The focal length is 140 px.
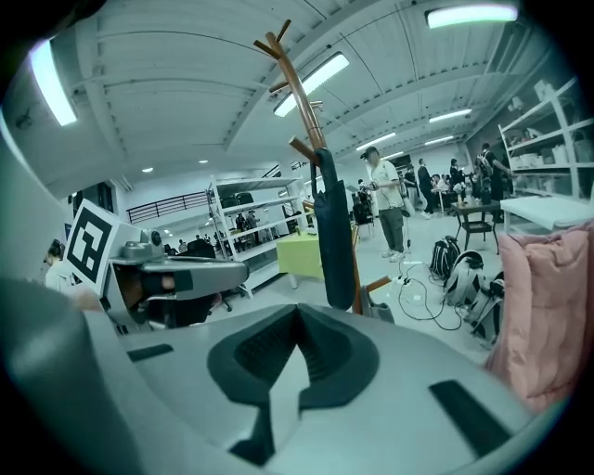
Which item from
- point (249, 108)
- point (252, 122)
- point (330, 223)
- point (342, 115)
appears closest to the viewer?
point (330, 223)

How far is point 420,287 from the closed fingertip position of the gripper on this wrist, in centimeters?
168.4

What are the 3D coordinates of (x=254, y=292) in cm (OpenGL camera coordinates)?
(-69.8, -92.7, -211.4)

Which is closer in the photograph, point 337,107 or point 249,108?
point 249,108

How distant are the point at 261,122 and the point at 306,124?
2.62 meters

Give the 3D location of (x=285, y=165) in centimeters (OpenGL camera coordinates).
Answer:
(-32.2, 176.7, -332.5)

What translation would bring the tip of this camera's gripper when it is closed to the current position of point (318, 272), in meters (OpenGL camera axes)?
(0.208, -0.306, -1.219)

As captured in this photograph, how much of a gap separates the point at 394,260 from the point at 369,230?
5.408 feet

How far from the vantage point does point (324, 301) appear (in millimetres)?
1473

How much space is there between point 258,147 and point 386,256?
11.399 feet

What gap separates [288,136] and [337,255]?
3.43 meters

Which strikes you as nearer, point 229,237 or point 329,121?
point 229,237

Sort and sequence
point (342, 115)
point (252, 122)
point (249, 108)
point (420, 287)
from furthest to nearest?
point (342, 115) > point (252, 122) > point (249, 108) > point (420, 287)

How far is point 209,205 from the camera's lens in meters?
2.14

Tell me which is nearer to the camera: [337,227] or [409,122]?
[337,227]

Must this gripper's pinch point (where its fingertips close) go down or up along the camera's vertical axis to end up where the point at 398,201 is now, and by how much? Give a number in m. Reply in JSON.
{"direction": "up", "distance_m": 0.513}

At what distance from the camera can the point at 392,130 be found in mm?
3055

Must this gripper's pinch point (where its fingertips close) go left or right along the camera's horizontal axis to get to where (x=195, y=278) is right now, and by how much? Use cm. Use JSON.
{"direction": "left", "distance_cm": 8.9}

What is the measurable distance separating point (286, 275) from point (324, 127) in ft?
10.82

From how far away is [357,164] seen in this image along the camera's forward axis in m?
4.50

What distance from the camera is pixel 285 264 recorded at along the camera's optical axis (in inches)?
70.18

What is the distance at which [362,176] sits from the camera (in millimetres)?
4523

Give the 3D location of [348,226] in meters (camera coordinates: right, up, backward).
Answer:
(0.094, 0.016, -0.252)

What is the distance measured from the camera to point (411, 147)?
369.1 cm

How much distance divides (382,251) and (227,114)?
3.37 metres

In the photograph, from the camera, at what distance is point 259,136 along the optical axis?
97.97 inches

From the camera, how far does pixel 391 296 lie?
46.68 inches
